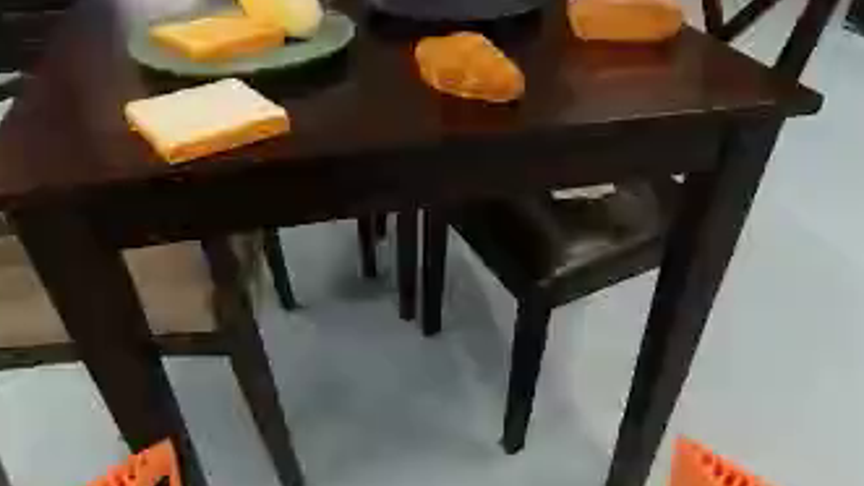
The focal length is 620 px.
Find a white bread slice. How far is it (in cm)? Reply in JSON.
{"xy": [210, 118], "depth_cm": 54.5}
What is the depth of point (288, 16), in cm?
73.0
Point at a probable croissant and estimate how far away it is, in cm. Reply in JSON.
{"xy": [627, 9], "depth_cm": 73.3}
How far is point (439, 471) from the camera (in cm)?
118.4
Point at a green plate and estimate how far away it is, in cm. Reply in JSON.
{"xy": [332, 35], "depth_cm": 76.1}
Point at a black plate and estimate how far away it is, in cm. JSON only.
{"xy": [432, 1], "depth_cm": 88.6}
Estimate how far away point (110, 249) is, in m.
0.57
